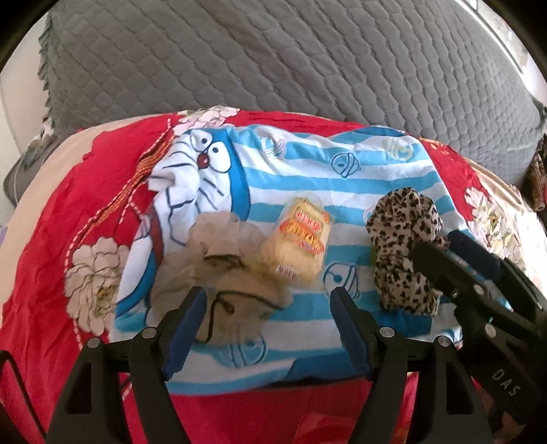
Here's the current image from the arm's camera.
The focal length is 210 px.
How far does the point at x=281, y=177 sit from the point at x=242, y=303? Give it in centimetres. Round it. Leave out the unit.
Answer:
15
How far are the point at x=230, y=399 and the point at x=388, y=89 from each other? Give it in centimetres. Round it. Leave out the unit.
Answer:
58
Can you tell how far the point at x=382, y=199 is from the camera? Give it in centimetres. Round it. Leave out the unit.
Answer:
17
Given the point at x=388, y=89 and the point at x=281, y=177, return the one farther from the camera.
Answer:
point at x=388, y=89
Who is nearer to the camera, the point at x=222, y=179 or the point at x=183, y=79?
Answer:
point at x=222, y=179
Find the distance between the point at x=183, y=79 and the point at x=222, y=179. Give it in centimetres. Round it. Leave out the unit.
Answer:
31
